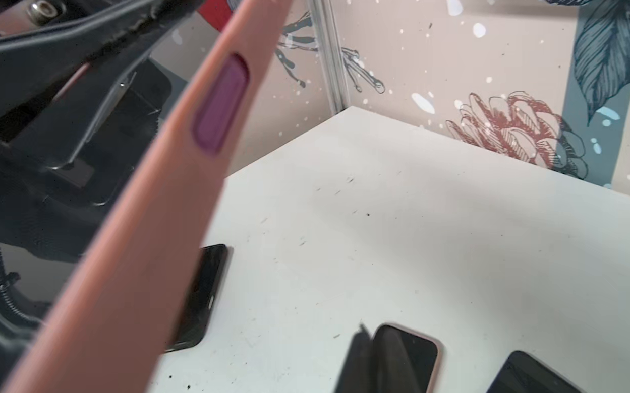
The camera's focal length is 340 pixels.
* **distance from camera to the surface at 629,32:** 14.0 inches
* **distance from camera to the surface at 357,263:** 19.0 inches
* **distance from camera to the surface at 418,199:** 21.4 inches
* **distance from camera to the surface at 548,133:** 19.8 inches
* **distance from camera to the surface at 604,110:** 16.6 inches
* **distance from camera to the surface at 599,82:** 16.1 inches
